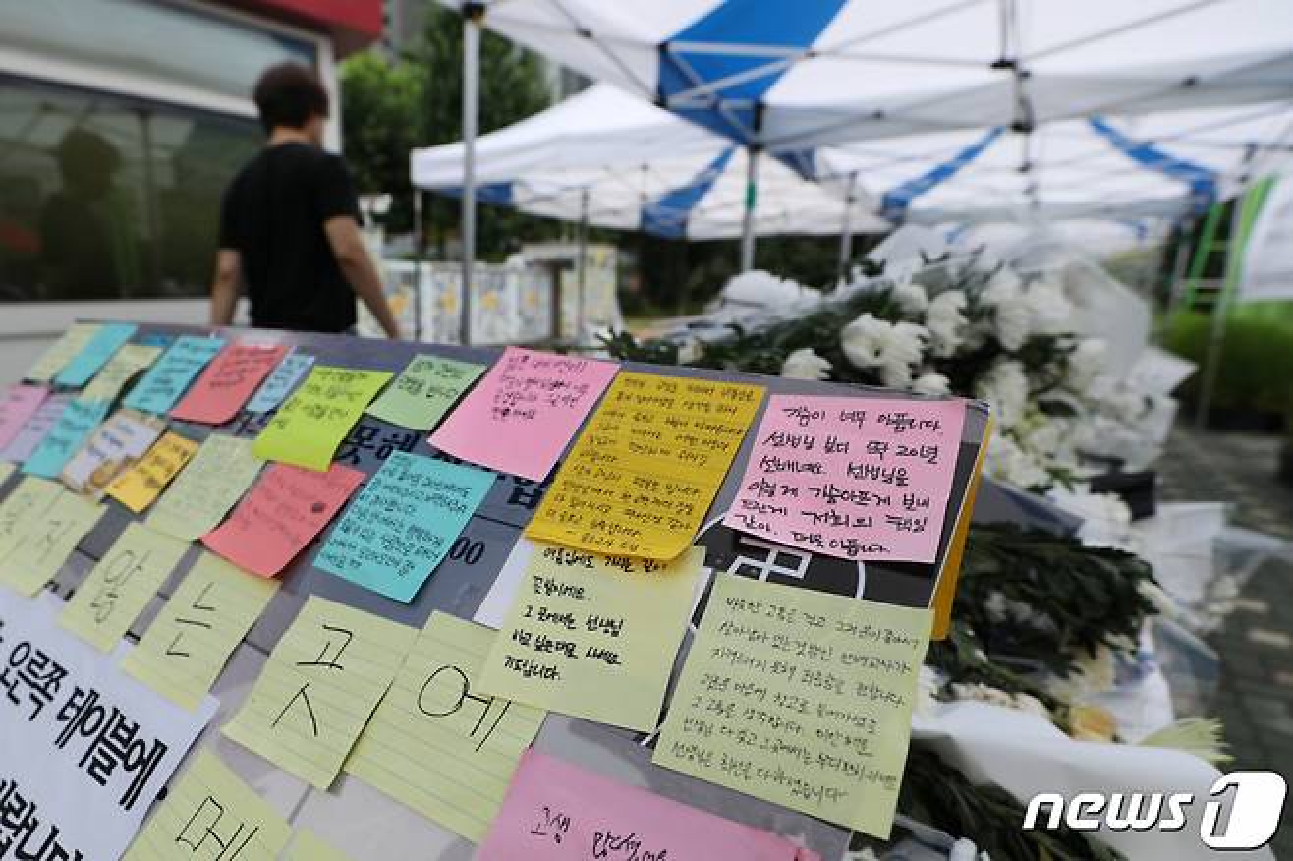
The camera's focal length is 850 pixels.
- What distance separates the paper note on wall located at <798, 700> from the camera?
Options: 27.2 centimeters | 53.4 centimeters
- 27.2 centimeters
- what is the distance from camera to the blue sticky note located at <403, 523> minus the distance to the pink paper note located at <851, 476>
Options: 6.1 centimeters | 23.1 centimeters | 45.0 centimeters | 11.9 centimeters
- 6.1 centimeters
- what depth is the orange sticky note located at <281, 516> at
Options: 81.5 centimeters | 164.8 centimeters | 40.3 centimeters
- 40.3 centimeters
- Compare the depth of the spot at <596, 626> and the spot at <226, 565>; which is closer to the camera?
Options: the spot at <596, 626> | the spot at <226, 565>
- the spot at <596, 626>
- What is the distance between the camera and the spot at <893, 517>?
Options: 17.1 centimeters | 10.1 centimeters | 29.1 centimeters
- 29.1 centimeters
